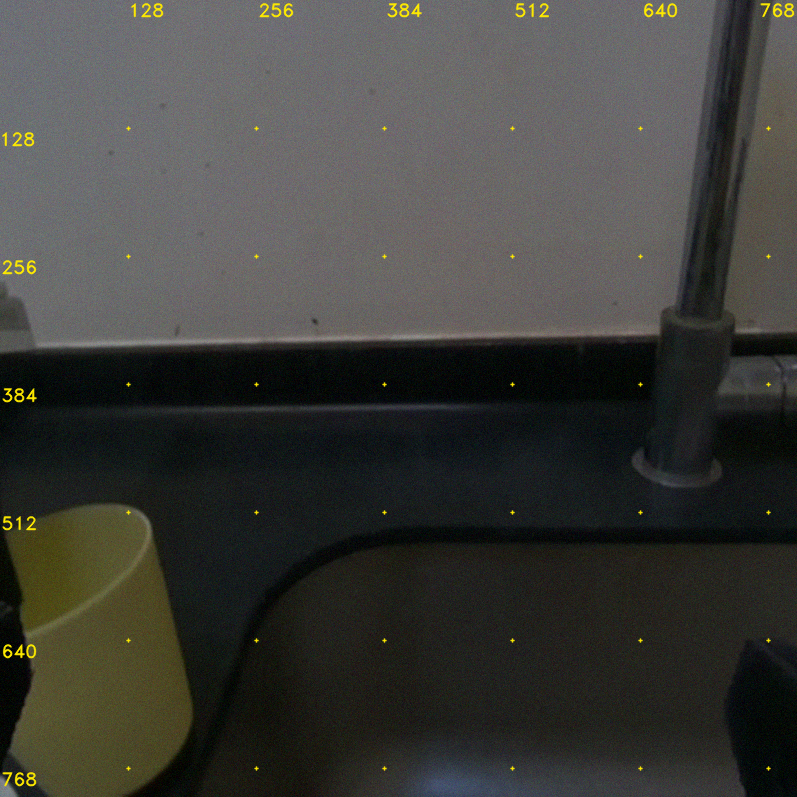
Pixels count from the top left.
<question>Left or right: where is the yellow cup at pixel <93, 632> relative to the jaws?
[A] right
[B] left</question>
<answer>[B]</answer>
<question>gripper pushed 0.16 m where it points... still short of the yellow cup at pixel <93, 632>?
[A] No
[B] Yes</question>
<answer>[A]</answer>
